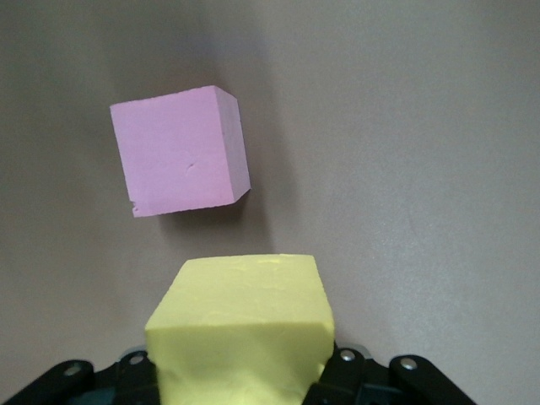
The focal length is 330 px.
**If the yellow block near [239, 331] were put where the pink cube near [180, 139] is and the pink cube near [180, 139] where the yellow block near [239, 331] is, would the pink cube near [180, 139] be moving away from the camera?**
no

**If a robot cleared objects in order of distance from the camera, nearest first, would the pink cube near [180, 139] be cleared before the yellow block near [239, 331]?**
no

